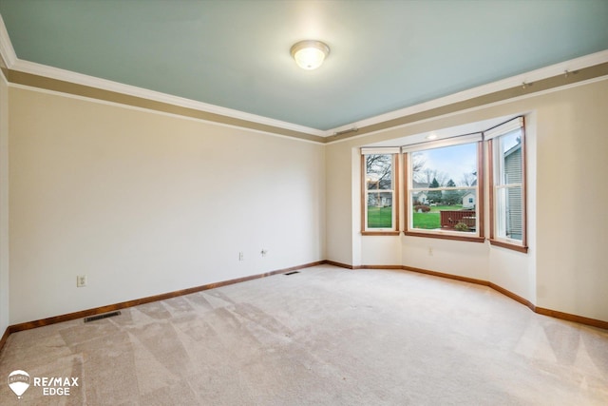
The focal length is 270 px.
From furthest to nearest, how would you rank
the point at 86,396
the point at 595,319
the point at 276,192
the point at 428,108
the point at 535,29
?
1. the point at 276,192
2. the point at 428,108
3. the point at 595,319
4. the point at 535,29
5. the point at 86,396

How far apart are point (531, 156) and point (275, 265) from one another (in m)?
3.90

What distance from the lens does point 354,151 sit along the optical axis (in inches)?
202

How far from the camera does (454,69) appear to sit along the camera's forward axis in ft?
9.74

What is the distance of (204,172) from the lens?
3.95 metres

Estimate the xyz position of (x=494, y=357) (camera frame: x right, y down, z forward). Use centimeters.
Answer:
(154, 126, 221)

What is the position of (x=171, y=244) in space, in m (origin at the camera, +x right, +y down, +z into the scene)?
(-1.77, 0.56, 3.65)

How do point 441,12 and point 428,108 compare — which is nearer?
point 441,12

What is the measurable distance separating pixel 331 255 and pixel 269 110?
9.80 ft

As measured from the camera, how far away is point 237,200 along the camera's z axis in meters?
4.30

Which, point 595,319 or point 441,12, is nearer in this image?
point 441,12

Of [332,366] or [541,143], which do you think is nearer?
[332,366]

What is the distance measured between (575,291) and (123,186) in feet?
16.9

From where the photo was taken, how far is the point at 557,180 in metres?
2.95

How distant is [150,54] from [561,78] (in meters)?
4.21

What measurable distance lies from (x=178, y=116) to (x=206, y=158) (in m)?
0.66

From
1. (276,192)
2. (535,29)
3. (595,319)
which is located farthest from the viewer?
(276,192)

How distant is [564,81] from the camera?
2889 millimetres

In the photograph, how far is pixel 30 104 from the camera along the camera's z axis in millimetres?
2775

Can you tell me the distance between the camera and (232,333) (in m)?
2.65

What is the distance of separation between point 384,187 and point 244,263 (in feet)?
9.47

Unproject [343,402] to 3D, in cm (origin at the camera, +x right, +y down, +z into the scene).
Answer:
(25, 127, 174)

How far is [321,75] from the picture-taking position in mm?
3059
